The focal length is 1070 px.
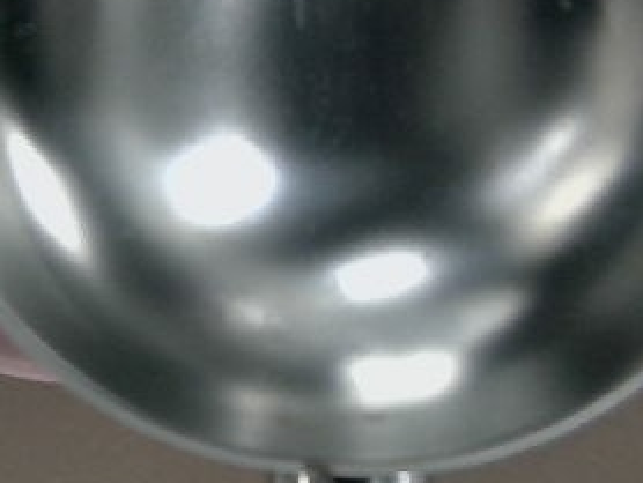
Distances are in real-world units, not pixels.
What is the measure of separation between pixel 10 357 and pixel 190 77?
9.9 centimetres

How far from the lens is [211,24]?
0.119 metres

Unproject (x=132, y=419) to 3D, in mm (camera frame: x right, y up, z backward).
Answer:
(-21, -20, -117)

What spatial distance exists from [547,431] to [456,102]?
0.038m

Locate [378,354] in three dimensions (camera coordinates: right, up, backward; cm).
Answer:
(0.6, -1.3, -11.8)

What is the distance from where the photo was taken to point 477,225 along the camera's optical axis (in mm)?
121

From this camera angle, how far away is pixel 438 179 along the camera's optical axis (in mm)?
121

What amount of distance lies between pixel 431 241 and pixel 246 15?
0.033 meters

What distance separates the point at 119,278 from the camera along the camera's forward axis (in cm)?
11.9

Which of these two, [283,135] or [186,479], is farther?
[186,479]

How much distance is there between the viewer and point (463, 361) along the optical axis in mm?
120

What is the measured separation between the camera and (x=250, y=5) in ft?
0.392

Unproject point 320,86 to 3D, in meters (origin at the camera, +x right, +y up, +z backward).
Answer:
(0.000, 0.017, -0.120)

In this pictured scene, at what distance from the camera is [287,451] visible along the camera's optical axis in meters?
0.114

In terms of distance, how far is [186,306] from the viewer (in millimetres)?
119

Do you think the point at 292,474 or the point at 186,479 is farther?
the point at 186,479

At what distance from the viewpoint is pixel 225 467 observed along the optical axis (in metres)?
0.291

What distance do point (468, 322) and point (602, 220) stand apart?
0.020 metres

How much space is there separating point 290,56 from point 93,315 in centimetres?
3.6

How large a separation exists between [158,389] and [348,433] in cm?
2.1
